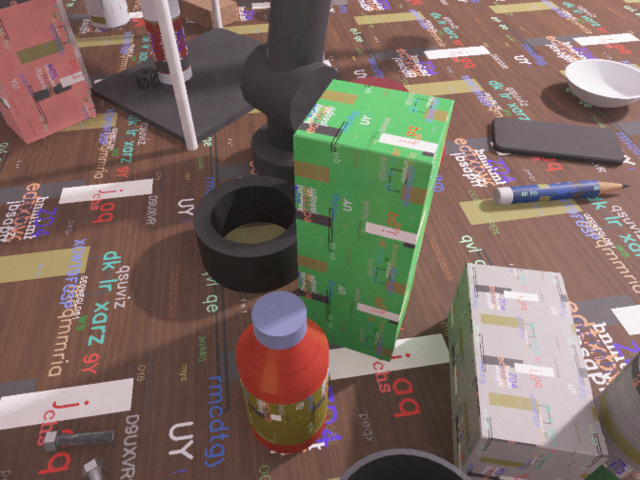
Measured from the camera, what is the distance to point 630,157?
0.574 metres

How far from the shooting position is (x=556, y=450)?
27.2cm

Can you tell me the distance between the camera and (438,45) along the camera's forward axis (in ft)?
2.556

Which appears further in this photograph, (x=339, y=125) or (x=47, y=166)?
(x=47, y=166)

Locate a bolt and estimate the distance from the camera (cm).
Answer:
(61, 439), 33.0 cm

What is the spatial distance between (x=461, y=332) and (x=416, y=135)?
0.161m

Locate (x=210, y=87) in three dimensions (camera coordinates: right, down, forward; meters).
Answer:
(-0.151, -0.212, 0.669)

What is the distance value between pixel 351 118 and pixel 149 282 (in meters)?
0.263

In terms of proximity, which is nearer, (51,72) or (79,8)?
(51,72)

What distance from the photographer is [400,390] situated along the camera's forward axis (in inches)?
14.54

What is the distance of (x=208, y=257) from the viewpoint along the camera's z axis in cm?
42.1

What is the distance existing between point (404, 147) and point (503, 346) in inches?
5.91

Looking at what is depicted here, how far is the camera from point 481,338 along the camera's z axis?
31.9 cm

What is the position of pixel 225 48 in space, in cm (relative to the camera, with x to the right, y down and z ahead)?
(-14.8, -29.9, 75.3)

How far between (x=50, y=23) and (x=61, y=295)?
1.057 ft

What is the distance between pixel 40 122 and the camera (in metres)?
0.585

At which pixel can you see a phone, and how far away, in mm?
[556, 141], 582 mm

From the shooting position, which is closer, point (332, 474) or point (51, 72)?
point (332, 474)

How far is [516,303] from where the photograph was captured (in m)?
0.339

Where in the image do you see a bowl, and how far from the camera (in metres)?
(607, 83), 0.680 metres
